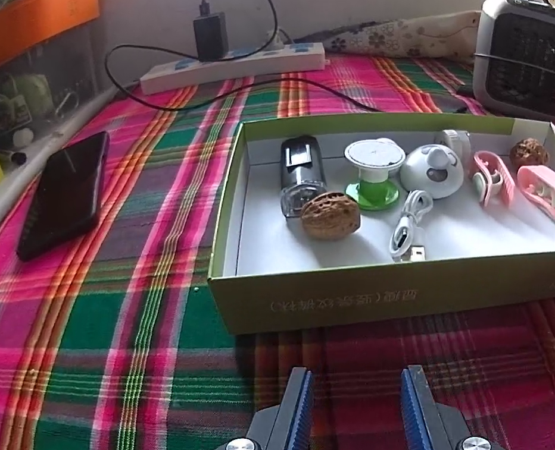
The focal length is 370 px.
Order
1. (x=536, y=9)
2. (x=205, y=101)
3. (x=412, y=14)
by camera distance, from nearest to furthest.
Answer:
1. (x=536, y=9)
2. (x=205, y=101)
3. (x=412, y=14)

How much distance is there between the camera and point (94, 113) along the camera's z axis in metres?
0.48

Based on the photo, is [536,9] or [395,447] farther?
[536,9]

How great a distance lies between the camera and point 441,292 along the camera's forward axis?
13.6 cm

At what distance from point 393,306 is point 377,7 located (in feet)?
1.77

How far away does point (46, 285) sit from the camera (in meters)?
0.20

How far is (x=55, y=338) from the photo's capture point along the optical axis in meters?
0.17

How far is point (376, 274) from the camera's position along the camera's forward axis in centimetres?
12.8

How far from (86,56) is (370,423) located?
0.66 m

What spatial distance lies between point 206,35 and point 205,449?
0.48 metres

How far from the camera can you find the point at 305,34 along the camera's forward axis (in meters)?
0.54

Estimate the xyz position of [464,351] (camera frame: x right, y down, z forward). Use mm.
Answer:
(77, 52, 132)

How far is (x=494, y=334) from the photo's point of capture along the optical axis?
13.5cm

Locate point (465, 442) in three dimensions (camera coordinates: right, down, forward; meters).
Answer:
(0.041, 0.049, 0.065)

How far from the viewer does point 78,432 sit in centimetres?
12.7

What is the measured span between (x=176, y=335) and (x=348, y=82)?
34.2 cm

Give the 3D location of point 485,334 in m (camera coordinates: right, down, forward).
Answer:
(0.090, 0.047, 0.136)

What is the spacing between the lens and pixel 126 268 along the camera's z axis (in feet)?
0.66

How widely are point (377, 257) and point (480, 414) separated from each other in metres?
0.09

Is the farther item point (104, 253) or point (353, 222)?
point (104, 253)

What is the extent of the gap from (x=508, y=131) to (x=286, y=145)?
167mm

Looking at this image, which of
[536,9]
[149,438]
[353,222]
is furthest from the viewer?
[536,9]

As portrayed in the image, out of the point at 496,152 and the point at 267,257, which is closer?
the point at 267,257
